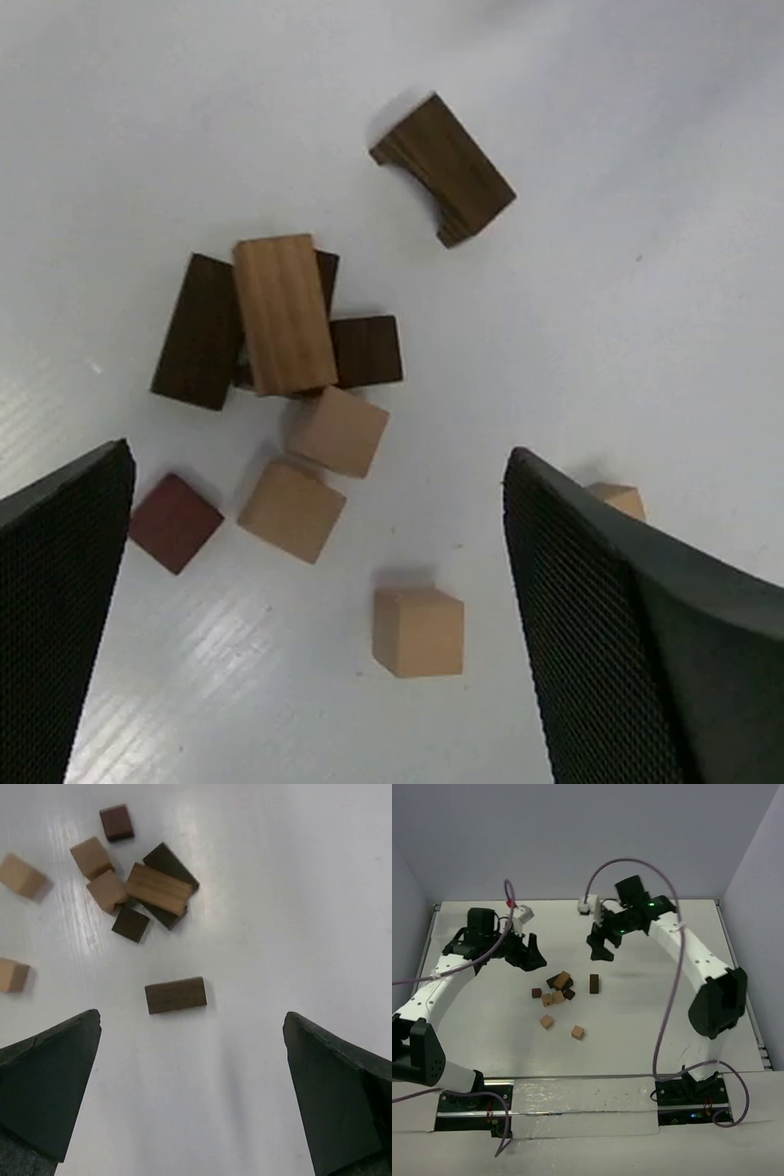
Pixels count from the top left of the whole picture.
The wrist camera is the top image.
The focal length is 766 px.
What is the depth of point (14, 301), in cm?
30.0
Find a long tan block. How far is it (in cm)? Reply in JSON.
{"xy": [286, 312], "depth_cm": 29.0}
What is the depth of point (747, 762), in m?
0.060
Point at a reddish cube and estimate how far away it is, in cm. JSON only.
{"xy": [175, 521], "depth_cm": 30.0}
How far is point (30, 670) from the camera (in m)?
0.103
